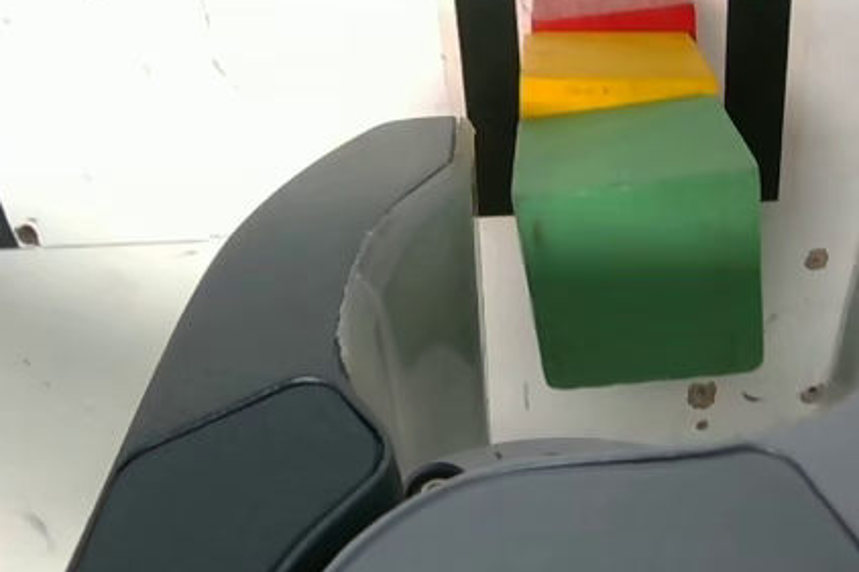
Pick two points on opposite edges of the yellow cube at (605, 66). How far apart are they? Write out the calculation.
True size ≈ 4.2 cm
Opposite edges: (521, 76), (703, 55)
Apparent size = √((703 − 521)² + (76 − 55)²) = 183 px
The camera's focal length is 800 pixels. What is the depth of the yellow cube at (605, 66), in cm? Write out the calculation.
Depth = focal length × true size / apparent size = 800 × 4.2 / 183 = 18.4 cm
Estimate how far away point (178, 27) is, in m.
0.25
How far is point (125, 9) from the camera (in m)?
0.25
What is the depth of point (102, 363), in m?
0.31
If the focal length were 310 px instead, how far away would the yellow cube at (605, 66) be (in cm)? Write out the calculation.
Depth = focal length × true size / apparent size = 310 × 4.2 / 183 = 7.1 cm
